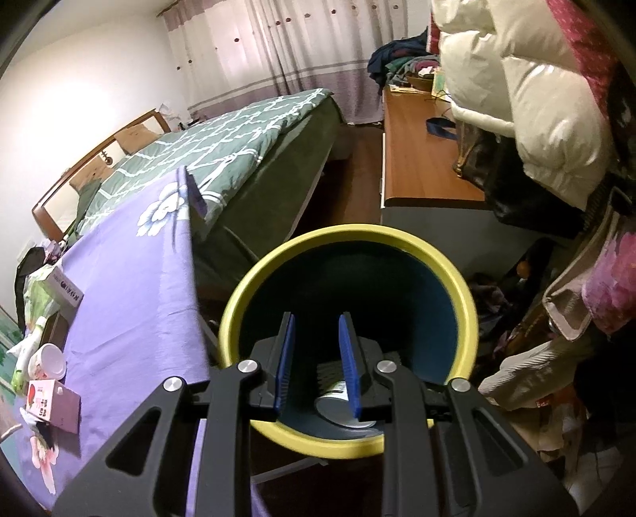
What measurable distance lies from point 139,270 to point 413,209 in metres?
0.514

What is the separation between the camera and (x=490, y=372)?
0.437 meters

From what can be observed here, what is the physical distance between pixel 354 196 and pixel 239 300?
1451mm

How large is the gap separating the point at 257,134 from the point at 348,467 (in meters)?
1.345

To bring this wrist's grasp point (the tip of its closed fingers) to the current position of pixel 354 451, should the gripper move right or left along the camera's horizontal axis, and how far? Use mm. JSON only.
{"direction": "right", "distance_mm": 25}

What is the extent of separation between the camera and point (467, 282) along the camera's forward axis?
60.1 centimetres

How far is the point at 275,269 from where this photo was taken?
0.892 feet

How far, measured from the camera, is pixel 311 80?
86.17 inches

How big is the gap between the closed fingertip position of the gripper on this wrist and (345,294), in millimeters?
181

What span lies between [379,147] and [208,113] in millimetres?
2371

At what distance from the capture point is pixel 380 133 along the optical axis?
222.1 cm

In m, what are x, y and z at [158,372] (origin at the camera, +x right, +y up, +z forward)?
(-0.121, -0.086, 0.146)

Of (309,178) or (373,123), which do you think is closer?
(309,178)

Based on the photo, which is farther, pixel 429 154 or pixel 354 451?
pixel 429 154

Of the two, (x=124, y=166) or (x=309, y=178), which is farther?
(x=124, y=166)

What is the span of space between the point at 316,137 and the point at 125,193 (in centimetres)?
133.8

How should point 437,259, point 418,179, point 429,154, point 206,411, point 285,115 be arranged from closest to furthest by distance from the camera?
point 206,411 → point 437,259 → point 418,179 → point 429,154 → point 285,115

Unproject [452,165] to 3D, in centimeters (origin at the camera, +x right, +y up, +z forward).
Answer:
(35.6, 24.5, 52.8)

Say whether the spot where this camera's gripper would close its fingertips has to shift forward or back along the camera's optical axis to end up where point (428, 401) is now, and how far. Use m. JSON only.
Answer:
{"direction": "back", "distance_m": 0.065}

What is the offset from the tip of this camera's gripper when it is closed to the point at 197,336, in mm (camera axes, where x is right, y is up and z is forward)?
(-96, -25, 44)

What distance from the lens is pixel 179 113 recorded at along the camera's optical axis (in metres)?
2.489

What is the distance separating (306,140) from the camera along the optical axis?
120.6 cm

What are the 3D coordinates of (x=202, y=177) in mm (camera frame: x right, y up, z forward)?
(-424, 310, 814)

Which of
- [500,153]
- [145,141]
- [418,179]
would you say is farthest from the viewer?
[145,141]

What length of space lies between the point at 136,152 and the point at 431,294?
2.782m

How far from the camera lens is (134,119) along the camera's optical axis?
1.875 meters

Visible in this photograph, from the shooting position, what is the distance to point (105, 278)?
25.4 centimetres
